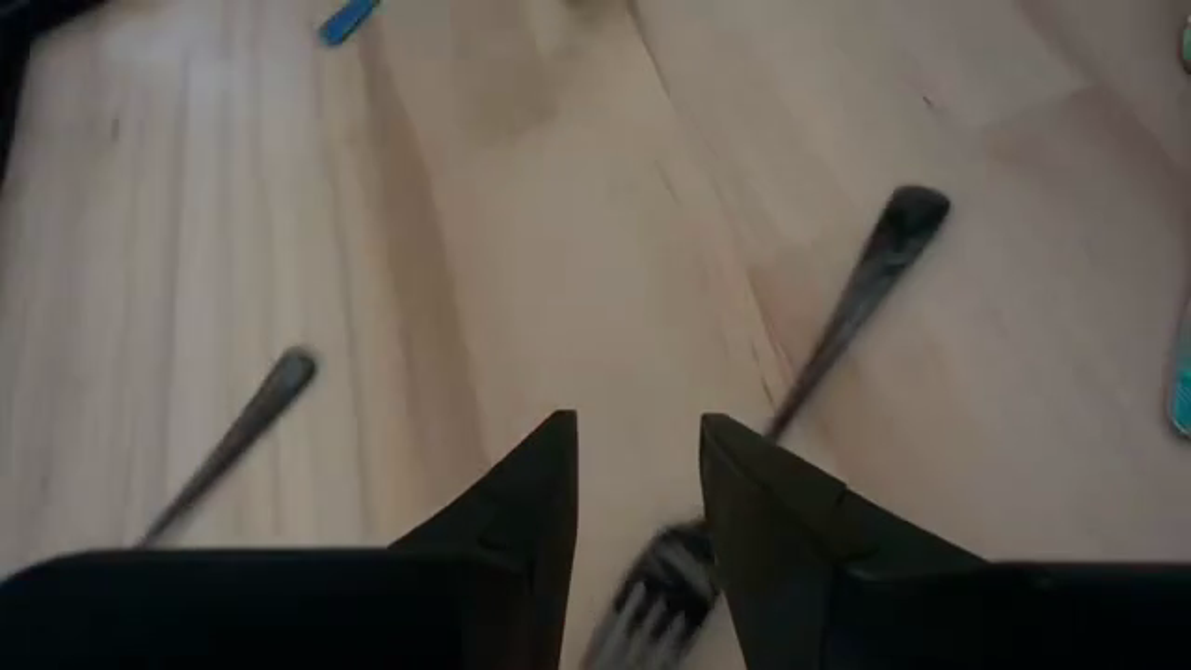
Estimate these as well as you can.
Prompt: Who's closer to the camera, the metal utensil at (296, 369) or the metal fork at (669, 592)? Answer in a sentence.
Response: Of the metal utensil at (296, 369) and the metal fork at (669, 592), the shallower in depth is the metal fork.

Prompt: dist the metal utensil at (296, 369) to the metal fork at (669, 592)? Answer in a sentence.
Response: As the crow flies, the metal utensil at (296, 369) to the metal fork at (669, 592) is 17.9 cm.

